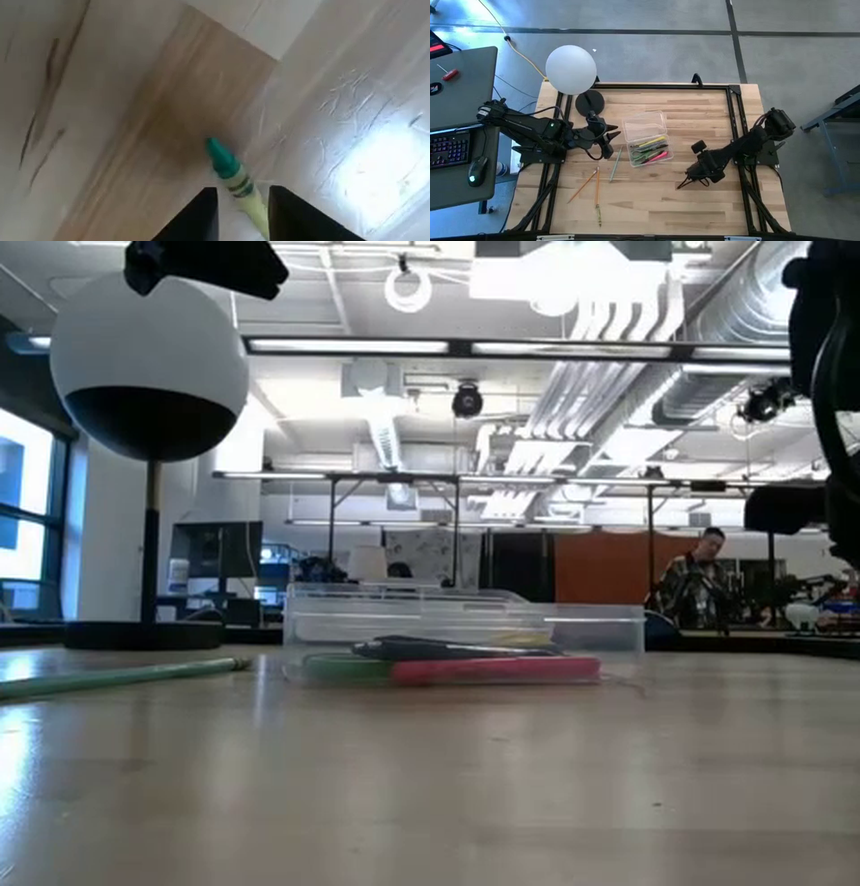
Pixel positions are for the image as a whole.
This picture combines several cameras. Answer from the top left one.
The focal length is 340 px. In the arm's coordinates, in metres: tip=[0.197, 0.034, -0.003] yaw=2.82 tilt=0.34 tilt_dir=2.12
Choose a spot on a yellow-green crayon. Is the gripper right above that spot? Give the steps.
Yellow-green crayon: at (232, 179)
Spot straight below the gripper: (237, 188)
Gap right in the image: about -0.001 m
Gap up in the image: about 0.004 m
Image right, in the arm's axes = (cos(yaw), sin(yaw)) = (cos(2.82), sin(2.82)) = (-0.949, 0.316)
Image up, in the arm's axes = (-sin(yaw), cos(yaw)) = (-0.316, -0.949)
Move = gap right * image right + gap up * image up = -0.001 * (-0.949, 0.316) + 0.004 * (-0.316, -0.949) = (0.000, -0.004) m
Goal = tip + move = (0.197, 0.034) + (0.000, -0.004) = (0.197, 0.030) m
Length of the move = sqrt(0.000^2 + (-0.004)^2) = 0.004 m
Lined up (within 0.02 m)? 0.004 < 0.02, so yes
